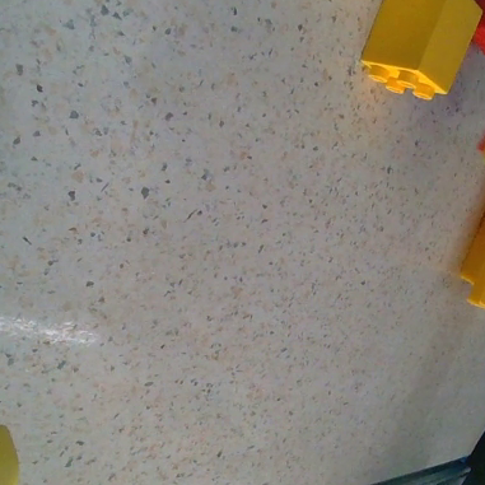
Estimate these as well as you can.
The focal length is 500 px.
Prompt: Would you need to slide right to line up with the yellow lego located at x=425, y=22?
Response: yes

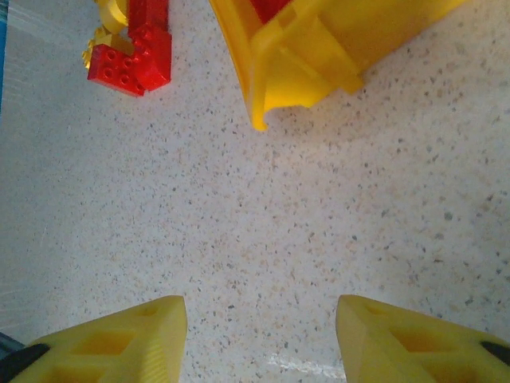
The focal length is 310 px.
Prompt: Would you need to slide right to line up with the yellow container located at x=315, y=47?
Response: yes

